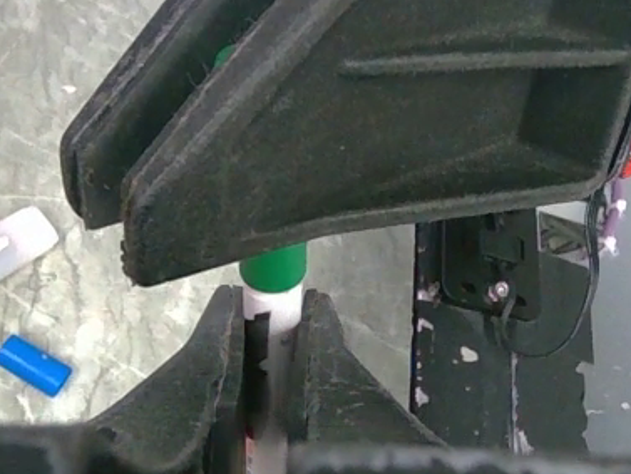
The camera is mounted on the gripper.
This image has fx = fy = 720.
Comparing the spot at 409,345 with the spot at 312,211, the nearer to the camera is the spot at 312,211.
The depth of the spot at 457,370 is 0.41 metres.
Along the camera's viewing axis, the spot at 205,337 is 0.11 metres out.
In this photo, of the spot at 447,2 and the spot at 521,309, the more distant one is the spot at 521,309.
The camera sees the spot at 469,109 at a depth of 0.11 metres.
